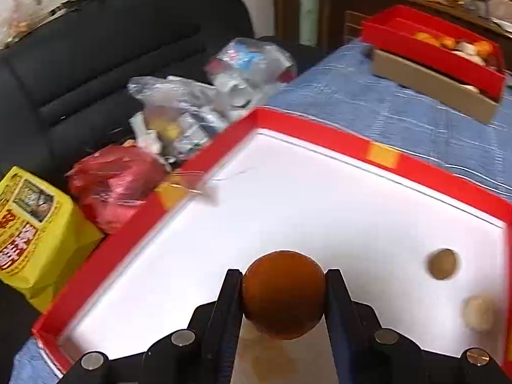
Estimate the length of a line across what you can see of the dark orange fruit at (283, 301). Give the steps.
True size ≈ 3.4 cm
Edges: (283, 250), (283, 340)
Size in pixels = 340 − 250 = 90 px
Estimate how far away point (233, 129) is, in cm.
26.0
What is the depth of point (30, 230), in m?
0.475
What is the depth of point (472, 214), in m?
0.235
